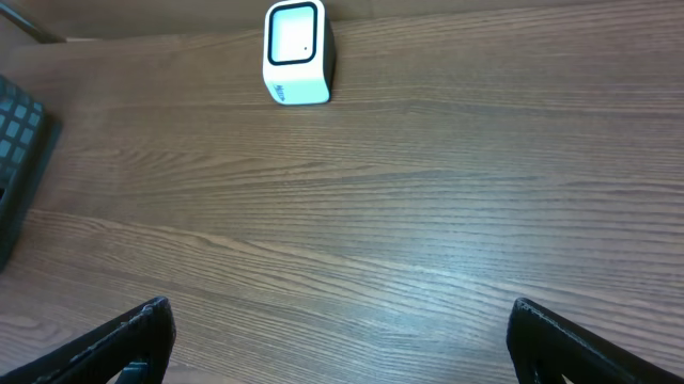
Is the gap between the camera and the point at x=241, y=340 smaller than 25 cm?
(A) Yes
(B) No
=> (B) No
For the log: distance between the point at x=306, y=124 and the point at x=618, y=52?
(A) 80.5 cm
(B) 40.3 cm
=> (B) 40.3 cm
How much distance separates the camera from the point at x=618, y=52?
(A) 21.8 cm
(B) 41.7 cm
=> (B) 41.7 cm
